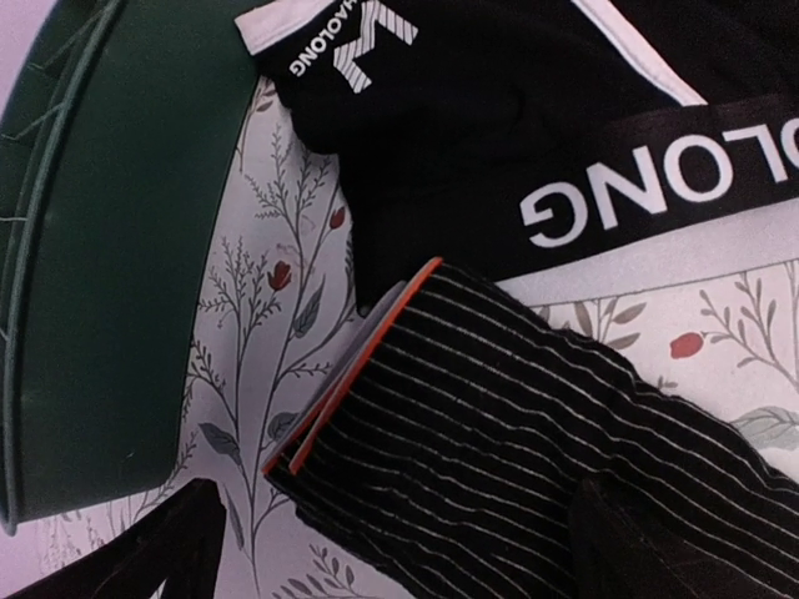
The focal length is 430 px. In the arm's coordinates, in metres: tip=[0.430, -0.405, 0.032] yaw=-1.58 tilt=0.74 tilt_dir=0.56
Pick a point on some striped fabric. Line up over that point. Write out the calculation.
Striped fabric: pixel (445, 471)
Spot straight below the gripper: (404, 504)
Error right in the image: about 0.008 m
Error up in the image: about 0.008 m
Image right, in the arm's axes = (cos(yaw), sin(yaw)) = (cos(-1.58), sin(-1.58)) = (-0.009, -1.000)
Image up, in the arm's axes = (-sin(yaw), cos(yaw)) = (1.000, -0.009)
Move = error right * image right + error up * image up = 0.008 * (-0.009, -1.000) + 0.008 * (1.000, -0.009) = (0.008, -0.008) m
New position = tip + move = (0.430, -0.405) + (0.008, -0.008) = (0.438, -0.413) m
Length of the move = sqrt(0.008^2 + (-0.008)^2) = 0.011 m
Lined up before the move (within 0.02 m)? 0.011 < 0.02, so yes
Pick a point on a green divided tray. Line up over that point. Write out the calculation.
Green divided tray: pixel (120, 125)
Spot straight below the gripper: (404, 504)
Error right in the image: about -0.088 m
Error up in the image: about 0.112 m
Image right, in the arm's axes = (cos(yaw), sin(yaw)) = (cos(-1.58), sin(-1.58)) = (-0.009, -1.000)
Image up, in the arm's axes = (-sin(yaw), cos(yaw)) = (1.000, -0.009)
Move = error right * image right + error up * image up = -0.088 * (-0.009, -1.000) + 0.112 * (1.000, -0.009) = (0.113, 0.087) m
New position = tip + move = (0.430, -0.405) + (0.113, 0.087) = (0.543, -0.318) m
Length of the move = sqrt(0.113^2 + 0.087^2) = 0.143 m
Lined up before the move (within 0.02 m)? 0.143 >= 0.02, so no
